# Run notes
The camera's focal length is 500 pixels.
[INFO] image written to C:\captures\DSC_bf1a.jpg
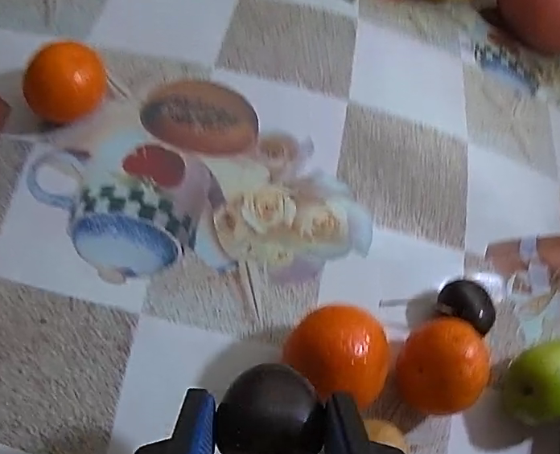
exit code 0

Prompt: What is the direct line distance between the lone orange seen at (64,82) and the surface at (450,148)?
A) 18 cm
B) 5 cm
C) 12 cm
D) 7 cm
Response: A) 18 cm

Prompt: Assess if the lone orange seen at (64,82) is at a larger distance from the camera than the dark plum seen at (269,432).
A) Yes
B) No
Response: A) Yes

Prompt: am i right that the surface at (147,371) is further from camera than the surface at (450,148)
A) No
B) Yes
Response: A) No

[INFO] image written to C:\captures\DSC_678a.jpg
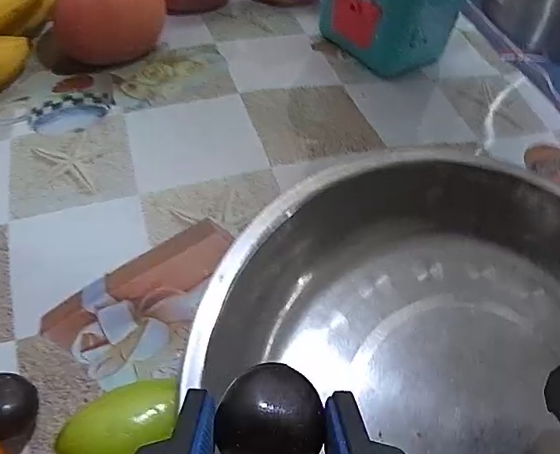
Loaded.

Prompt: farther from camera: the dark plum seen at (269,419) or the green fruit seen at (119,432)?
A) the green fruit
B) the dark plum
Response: A) the green fruit

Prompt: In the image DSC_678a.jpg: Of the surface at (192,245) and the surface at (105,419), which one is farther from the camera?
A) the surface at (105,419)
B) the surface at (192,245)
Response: B) the surface at (192,245)

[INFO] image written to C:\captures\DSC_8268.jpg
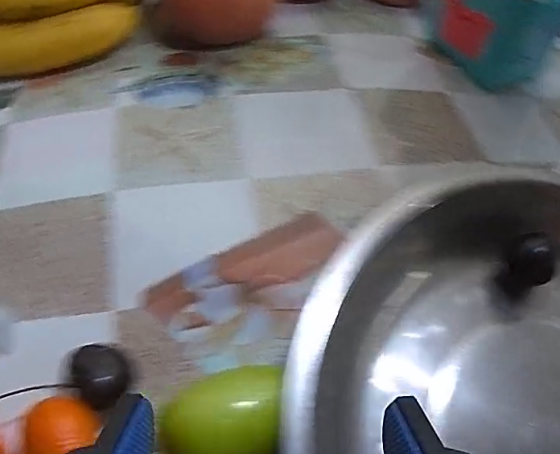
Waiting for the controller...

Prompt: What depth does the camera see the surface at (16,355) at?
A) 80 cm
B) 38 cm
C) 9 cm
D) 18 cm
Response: D) 18 cm

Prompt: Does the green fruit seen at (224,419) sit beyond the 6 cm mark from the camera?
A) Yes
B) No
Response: A) Yes

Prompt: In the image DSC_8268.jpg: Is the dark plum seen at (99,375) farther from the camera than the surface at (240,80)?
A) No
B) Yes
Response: A) No

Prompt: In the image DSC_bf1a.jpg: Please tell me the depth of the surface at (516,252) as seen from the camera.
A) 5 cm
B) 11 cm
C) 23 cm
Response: C) 23 cm

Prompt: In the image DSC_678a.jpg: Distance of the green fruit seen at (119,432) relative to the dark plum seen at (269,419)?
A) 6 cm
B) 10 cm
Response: A) 6 cm

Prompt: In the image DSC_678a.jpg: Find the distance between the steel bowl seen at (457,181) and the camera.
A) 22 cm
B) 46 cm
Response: A) 22 cm

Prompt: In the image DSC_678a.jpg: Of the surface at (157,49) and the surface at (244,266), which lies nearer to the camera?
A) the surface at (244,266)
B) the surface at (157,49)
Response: A) the surface at (244,266)

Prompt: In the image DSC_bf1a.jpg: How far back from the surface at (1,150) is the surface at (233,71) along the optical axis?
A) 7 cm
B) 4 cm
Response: B) 4 cm

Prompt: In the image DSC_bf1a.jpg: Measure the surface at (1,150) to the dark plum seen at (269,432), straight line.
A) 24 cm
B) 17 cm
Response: B) 17 cm

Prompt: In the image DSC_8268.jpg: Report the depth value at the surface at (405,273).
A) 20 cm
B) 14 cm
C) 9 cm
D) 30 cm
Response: A) 20 cm

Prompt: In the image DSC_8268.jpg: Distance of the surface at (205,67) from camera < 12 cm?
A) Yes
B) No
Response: B) No

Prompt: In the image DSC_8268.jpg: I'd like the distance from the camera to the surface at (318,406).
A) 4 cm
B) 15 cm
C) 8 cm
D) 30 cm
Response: B) 15 cm

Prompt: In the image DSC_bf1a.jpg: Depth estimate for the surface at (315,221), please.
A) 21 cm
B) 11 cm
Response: A) 21 cm

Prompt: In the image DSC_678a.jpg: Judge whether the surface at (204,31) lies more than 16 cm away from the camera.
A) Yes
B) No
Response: A) Yes

